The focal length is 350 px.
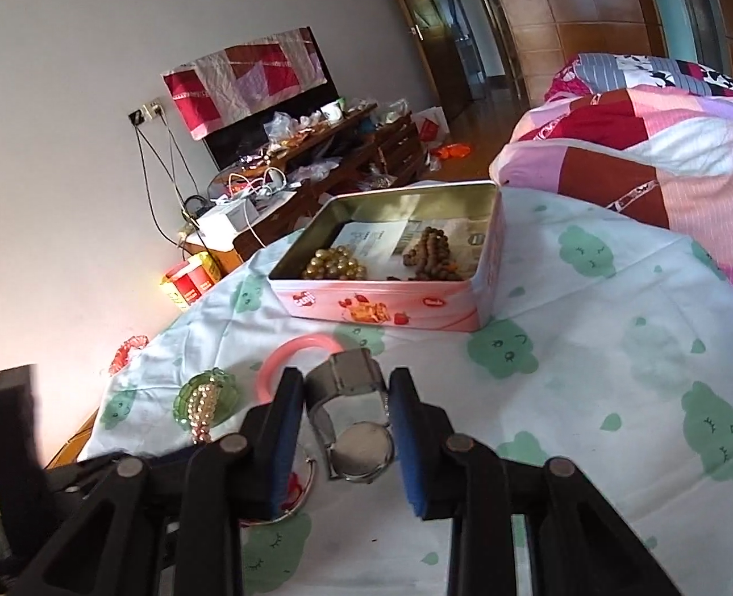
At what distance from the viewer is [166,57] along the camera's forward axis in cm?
113.5

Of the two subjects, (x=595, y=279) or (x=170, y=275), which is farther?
(x=170, y=275)

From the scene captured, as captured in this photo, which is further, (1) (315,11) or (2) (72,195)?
(1) (315,11)

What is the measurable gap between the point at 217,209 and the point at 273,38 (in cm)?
101.0

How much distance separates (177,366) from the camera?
1.058 feet

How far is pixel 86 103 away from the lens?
36.57 inches

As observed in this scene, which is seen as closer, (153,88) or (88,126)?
(88,126)

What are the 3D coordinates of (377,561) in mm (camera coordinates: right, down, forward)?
(9, 137, 143)

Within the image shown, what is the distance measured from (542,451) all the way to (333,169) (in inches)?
60.55

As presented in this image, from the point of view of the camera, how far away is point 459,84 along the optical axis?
9.984 ft

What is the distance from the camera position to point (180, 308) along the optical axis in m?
1.356

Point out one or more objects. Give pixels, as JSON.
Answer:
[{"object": "cluttered wooden sideboard", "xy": [307, 151]}, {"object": "silver wristwatch", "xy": [354, 426]}, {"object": "patchwork quilt", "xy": [663, 184]}]

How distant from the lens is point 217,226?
46.35 inches

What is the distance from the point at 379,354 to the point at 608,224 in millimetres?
239

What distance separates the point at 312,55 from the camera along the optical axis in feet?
5.188

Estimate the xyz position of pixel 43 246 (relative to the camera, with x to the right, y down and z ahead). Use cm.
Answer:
(-129.4, -19.8, 93.9)

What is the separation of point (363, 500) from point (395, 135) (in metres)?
1.923

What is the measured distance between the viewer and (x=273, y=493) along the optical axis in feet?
0.222
